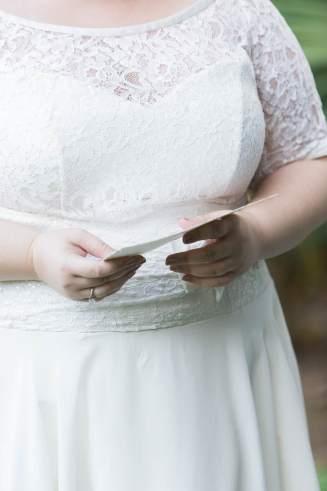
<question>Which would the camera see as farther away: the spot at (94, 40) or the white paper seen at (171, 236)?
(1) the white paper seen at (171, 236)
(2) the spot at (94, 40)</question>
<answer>2</answer>
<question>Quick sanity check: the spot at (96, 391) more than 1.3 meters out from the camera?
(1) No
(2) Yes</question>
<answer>1</answer>
